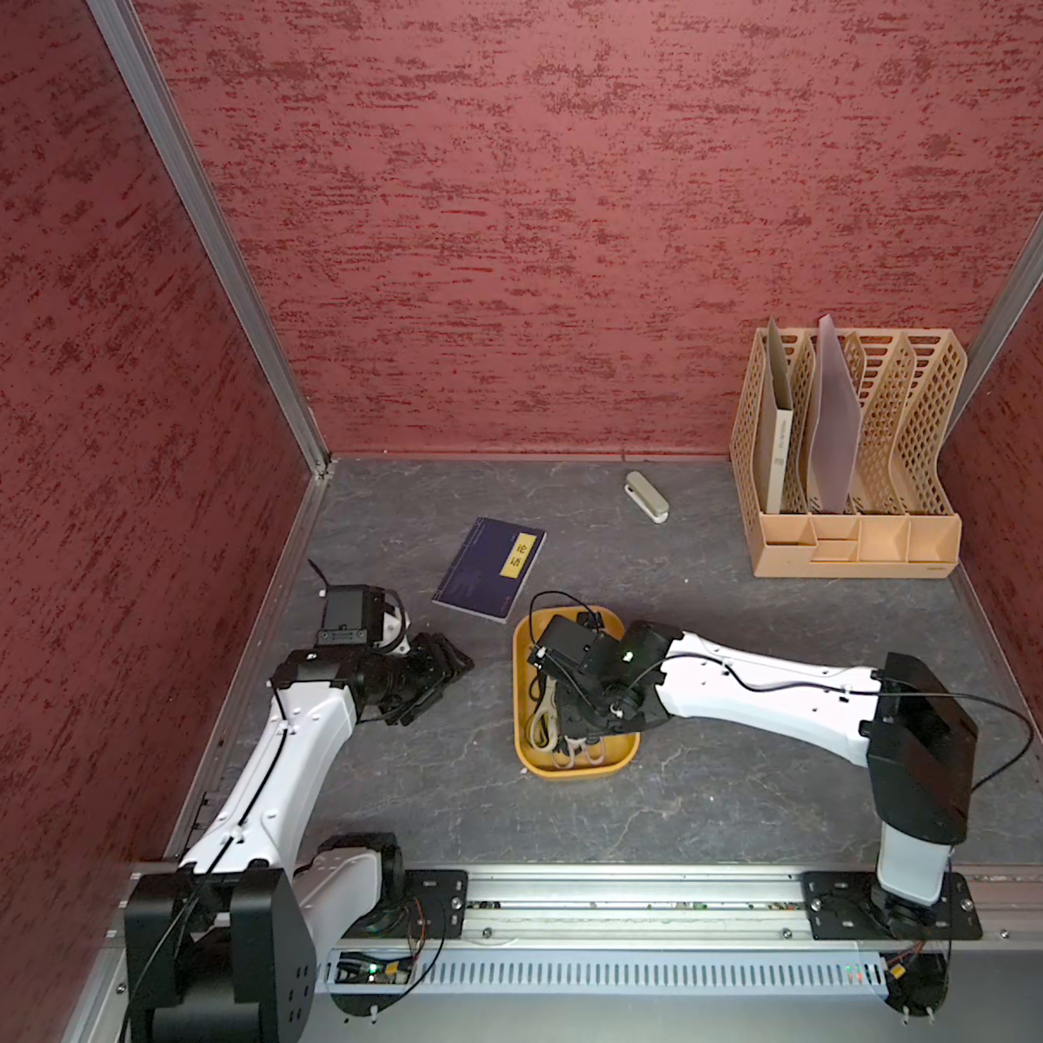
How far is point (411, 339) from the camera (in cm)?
106.5
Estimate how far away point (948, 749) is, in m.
0.493
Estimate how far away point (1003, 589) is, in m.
1.034
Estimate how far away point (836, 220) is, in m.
0.907
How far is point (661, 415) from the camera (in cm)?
119.5
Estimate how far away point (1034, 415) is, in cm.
96.6
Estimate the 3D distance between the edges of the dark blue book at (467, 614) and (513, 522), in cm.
18.5
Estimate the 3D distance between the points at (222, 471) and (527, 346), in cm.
51.6
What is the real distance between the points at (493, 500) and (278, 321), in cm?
46.3
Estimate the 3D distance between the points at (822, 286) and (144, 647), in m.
1.081
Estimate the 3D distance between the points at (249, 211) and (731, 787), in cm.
105.3
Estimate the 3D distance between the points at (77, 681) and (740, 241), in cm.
100.7
